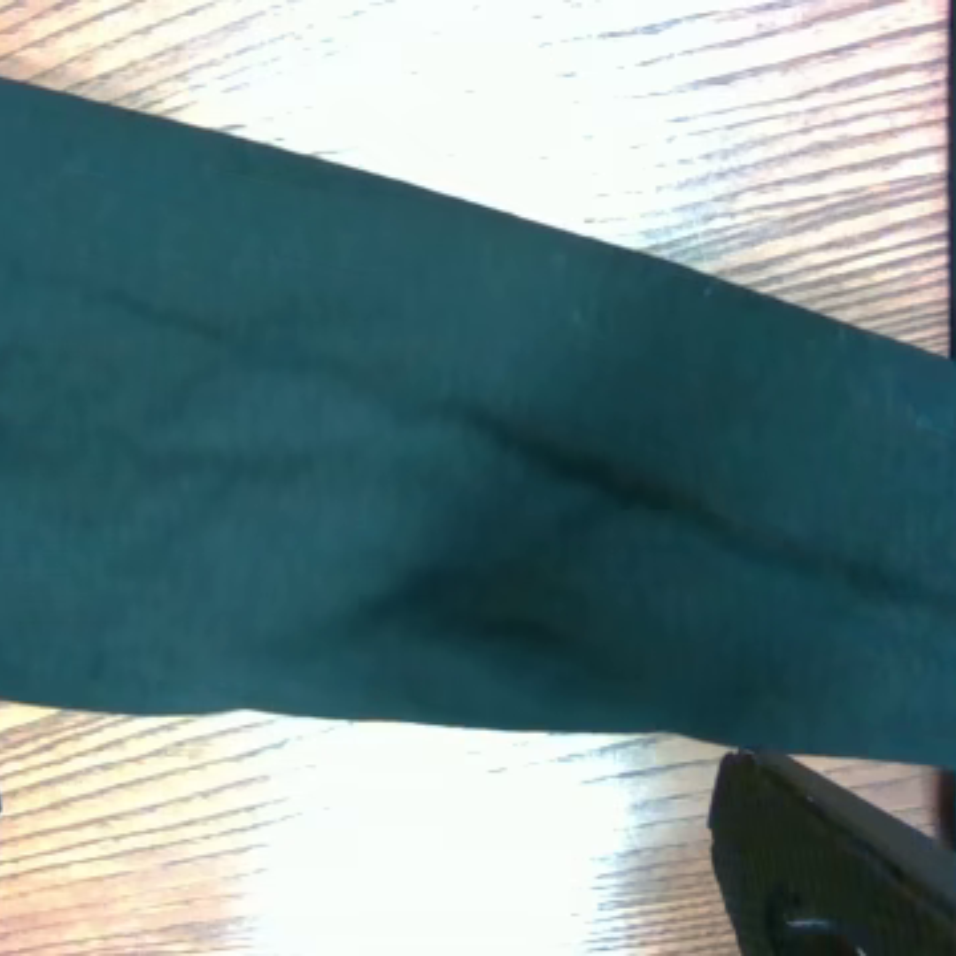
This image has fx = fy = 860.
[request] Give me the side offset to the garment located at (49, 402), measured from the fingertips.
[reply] My estimate is 0.104 m left.
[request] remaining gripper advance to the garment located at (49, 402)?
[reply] That'd be 0.203 m.
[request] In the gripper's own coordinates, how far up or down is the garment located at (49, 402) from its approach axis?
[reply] It's 0.028 m down.
